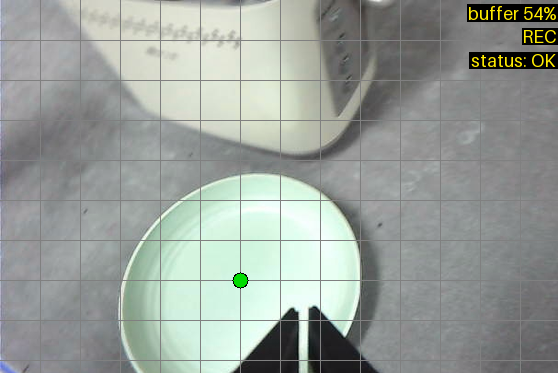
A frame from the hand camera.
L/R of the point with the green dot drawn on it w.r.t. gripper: left
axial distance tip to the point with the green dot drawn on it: 206mm
